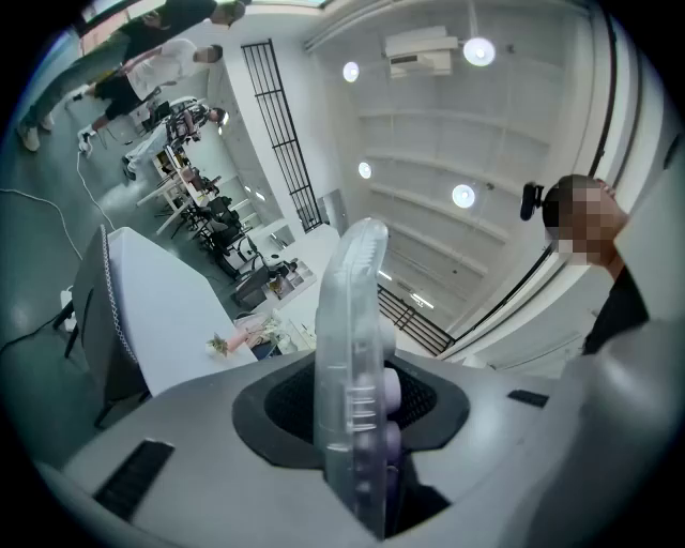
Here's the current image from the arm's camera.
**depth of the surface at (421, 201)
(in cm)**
467 cm

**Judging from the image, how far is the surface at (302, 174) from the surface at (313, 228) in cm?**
200 cm

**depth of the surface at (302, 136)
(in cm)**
368 cm

